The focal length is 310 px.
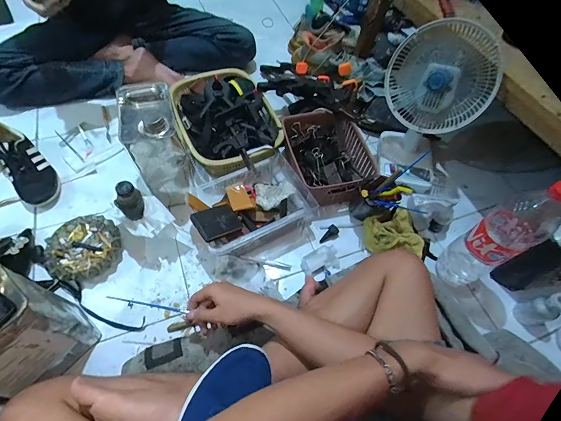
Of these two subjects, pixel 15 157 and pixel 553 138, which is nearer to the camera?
pixel 553 138

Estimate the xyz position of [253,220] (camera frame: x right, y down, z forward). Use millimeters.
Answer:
(-63, 24, 738)

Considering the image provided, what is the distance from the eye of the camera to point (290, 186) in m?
0.73

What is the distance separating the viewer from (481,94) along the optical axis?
68.5 cm

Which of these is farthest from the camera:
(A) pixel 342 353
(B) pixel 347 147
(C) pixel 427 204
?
(B) pixel 347 147

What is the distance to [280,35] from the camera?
44.90 inches

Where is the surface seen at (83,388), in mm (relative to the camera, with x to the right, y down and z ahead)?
(-271, 245, 431)

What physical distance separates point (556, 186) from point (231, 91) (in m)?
0.76

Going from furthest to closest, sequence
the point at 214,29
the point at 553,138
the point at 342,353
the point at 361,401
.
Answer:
the point at 214,29 → the point at 553,138 → the point at 342,353 → the point at 361,401

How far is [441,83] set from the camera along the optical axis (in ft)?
2.17

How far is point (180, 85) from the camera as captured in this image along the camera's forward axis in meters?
0.91

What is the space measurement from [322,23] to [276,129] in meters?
0.47

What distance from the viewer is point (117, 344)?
1.998ft

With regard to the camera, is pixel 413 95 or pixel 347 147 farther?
pixel 347 147

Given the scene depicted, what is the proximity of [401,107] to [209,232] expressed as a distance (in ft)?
1.85

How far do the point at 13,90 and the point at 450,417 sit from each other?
1.21 m

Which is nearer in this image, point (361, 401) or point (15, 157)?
point (361, 401)

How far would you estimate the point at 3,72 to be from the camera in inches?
32.25

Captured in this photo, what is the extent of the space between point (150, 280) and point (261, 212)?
28.5 cm

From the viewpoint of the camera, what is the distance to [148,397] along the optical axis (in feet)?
1.47

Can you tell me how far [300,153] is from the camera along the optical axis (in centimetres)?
81.4

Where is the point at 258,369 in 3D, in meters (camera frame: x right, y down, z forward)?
(-0.031, 0.223, 0.441)

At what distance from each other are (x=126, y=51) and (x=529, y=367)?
1.30m
